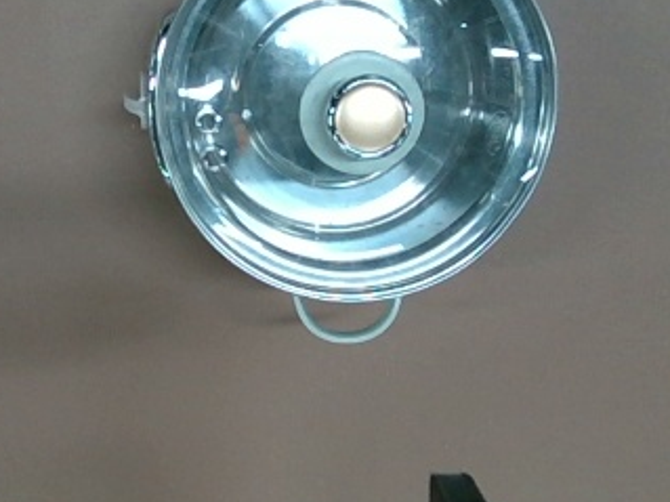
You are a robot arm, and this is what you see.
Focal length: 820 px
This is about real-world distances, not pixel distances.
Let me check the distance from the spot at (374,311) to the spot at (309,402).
roughly 9.3 cm
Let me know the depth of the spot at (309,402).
roughly 67.3 cm
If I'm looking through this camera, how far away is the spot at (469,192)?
roughly 54.4 cm
